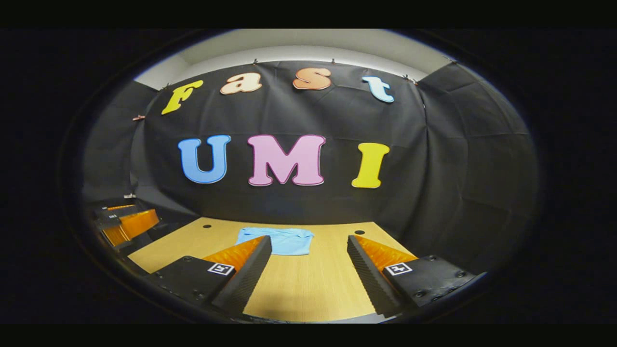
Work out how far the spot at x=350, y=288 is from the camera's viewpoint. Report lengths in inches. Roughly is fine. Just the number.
13

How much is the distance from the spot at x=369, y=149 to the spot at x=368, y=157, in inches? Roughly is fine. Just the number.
2

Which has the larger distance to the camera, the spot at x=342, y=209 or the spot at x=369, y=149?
spot at x=342, y=209

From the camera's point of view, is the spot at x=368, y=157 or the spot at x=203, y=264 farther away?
spot at x=368, y=157

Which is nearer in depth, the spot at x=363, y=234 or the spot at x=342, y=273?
spot at x=342, y=273

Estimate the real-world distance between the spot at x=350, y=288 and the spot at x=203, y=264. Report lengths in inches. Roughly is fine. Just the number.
19

